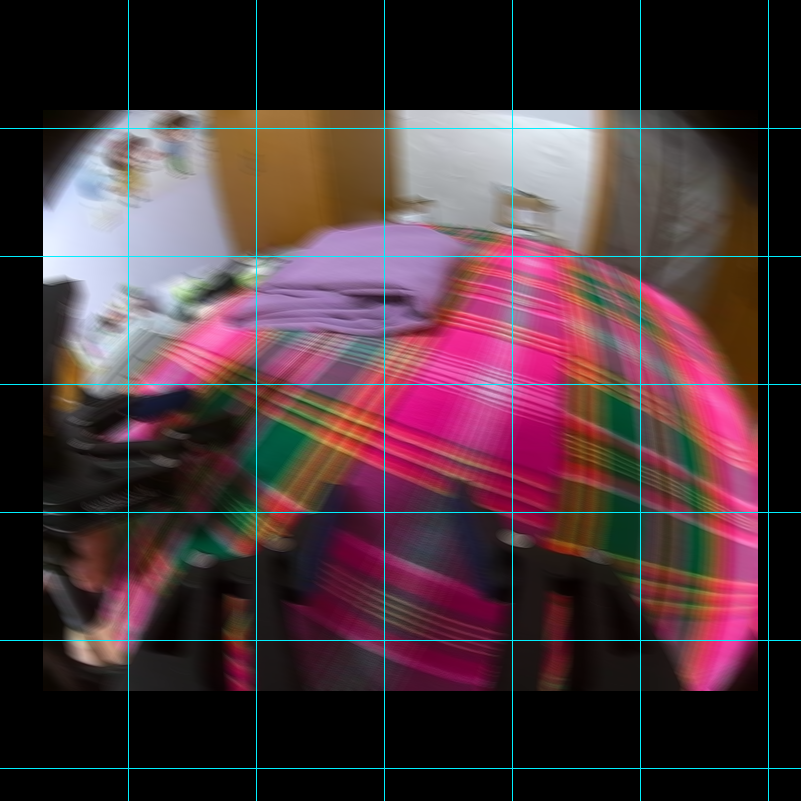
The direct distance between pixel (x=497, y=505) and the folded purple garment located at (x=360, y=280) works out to eighteen centimetres.
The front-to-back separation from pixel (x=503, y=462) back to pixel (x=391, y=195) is ninety-two centimetres.
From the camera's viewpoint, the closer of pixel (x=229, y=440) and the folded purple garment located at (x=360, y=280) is pixel (x=229, y=440).
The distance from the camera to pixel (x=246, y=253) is one hundred sixteen centimetres.
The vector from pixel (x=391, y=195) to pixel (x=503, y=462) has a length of one hundred forty-six centimetres.
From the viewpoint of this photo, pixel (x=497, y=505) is twelve centimetres away.
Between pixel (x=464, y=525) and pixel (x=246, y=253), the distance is one hundred sixty-seven centimetres.
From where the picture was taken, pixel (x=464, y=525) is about ten centimetres away.
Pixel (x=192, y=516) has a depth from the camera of twelve centimetres.
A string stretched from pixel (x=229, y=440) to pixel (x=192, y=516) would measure five centimetres.
